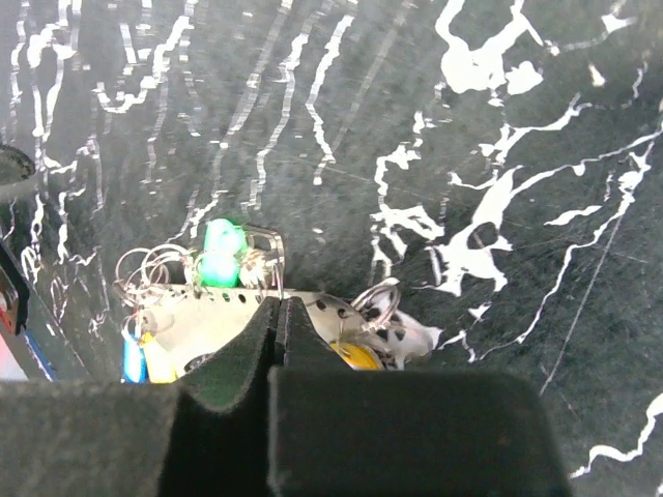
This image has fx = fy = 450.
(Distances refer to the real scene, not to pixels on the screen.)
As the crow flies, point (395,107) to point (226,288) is 10.3 cm.
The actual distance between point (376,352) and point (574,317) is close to 6.4 cm.
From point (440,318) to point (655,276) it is 5.6 cm.
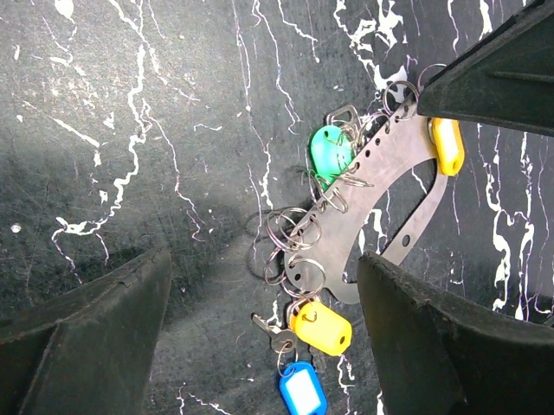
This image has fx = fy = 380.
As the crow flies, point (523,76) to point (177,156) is 15.9 cm.
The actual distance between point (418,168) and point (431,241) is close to 5.4 cm.
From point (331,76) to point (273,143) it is 5.0 cm.
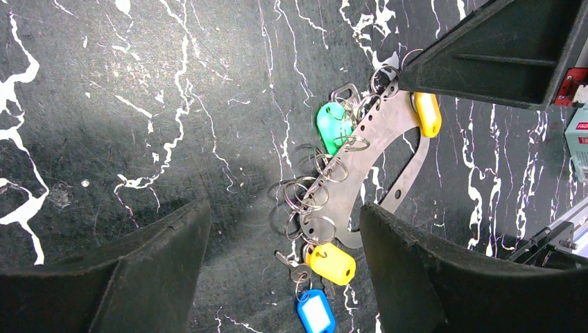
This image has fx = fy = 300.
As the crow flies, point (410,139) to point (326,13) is 11.9 cm.
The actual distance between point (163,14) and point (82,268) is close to 12.3 cm.
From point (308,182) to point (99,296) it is 14.5 cm.
